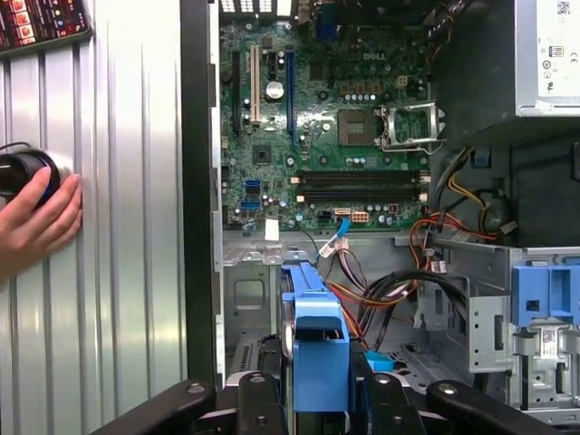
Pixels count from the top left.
**Compute the norm of the vector from the spot at pixel (x=178, y=415) to the spot at pixel (x=188, y=85).
A: 15.2 cm
B: 22.2 cm
C: 32.4 cm**
B: 22.2 cm

**Depth-wise, which is further back, the spot at pixel (x=188, y=85) or the spot at pixel (x=134, y=328)?
A: the spot at pixel (x=134, y=328)
B: the spot at pixel (x=188, y=85)**
A: the spot at pixel (x=134, y=328)

**The spot at pixel (x=555, y=214) vs the spot at pixel (x=178, y=415), which is nearer the lens?
A: the spot at pixel (x=555, y=214)
B: the spot at pixel (x=178, y=415)**
B: the spot at pixel (x=178, y=415)

**Which object, the spot at pixel (x=265, y=277) or the spot at pixel (x=265, y=371), has more distance to the camera?
A: the spot at pixel (x=265, y=371)
B: the spot at pixel (x=265, y=277)**
B: the spot at pixel (x=265, y=277)

**Please report the distance between the lens and the spot at pixel (x=152, y=198).
A: 80.2 cm
B: 42.4 cm**
B: 42.4 cm

**What distance separates the spot at pixel (x=134, y=328) from the spot at pixel (x=555, y=214)?
A: 48.0 cm
B: 477.5 cm
C: 103.2 cm
D: 221.9 cm**
A: 48.0 cm

